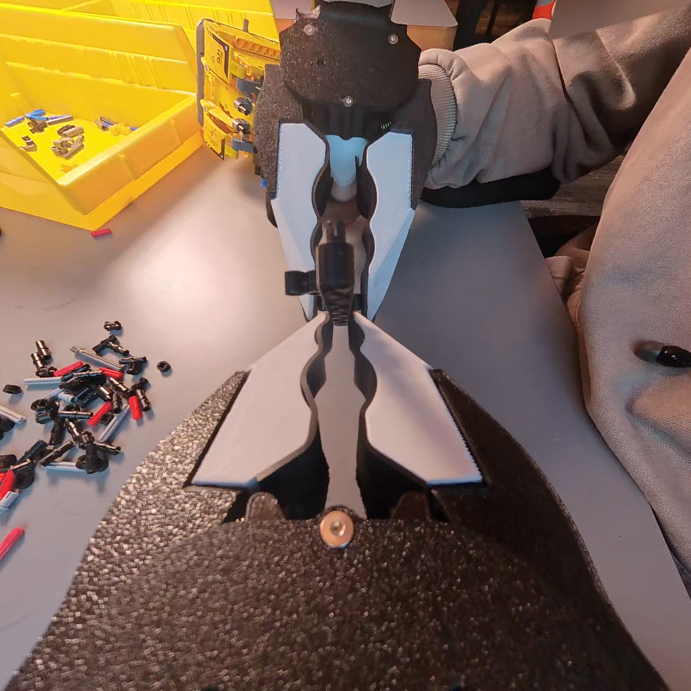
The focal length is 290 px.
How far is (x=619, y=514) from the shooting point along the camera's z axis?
16.1cm

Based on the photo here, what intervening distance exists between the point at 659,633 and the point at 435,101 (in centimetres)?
35.5

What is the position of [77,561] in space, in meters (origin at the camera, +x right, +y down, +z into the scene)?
(-0.134, 0.108, 0.146)

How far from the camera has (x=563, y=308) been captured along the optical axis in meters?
0.239

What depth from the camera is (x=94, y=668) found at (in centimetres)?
3.8

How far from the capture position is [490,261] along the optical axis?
0.269 m

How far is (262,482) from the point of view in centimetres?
6.4

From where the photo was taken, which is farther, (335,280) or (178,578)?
(335,280)

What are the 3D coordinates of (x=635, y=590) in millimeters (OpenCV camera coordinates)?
(143, 121, 143)

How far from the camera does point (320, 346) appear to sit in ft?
0.366

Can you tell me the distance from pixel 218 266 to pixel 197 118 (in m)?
0.209

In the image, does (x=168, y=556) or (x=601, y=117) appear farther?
(x=601, y=117)

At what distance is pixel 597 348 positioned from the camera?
0.186 meters

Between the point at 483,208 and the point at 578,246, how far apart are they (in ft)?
0.320

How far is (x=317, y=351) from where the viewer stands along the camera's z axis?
0.105 m

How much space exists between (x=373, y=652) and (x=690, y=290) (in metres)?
0.227
